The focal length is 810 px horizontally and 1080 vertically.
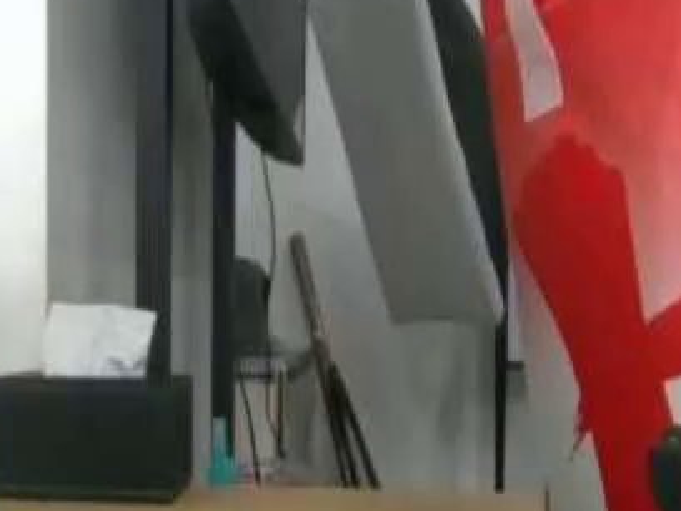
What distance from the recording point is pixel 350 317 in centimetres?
377.3

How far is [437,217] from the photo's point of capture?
6.247 ft

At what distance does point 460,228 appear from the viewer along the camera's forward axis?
6.050 feet

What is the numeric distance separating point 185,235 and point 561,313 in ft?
3.242

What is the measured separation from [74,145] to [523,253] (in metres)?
0.714

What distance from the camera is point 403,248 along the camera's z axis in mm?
2130

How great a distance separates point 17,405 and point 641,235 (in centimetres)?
64.1

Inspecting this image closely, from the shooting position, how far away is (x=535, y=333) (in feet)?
1.341

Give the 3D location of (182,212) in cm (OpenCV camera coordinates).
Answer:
(-24.8, -4.8, 128.5)

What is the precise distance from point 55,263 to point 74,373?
0.139m

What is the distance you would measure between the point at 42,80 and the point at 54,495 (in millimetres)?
358

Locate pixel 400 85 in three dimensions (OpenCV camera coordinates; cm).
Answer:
(12.8, -26.6, 181.1)

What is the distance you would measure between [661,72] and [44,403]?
25.13 inches

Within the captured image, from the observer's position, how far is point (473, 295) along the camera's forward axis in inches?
78.01

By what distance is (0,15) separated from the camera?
3.033ft

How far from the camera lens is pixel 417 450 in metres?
3.869

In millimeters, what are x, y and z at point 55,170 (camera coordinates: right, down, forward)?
(-332, -74, 942)

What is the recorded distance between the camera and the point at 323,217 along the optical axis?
11.757 ft
